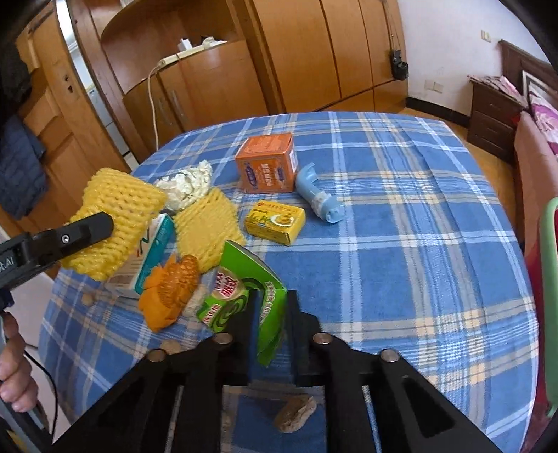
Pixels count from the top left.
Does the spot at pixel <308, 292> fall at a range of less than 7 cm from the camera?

No

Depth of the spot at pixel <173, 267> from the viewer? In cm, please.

Its depth is about 13.4 cm.

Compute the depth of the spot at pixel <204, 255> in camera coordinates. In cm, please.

Approximately 15.8 cm.

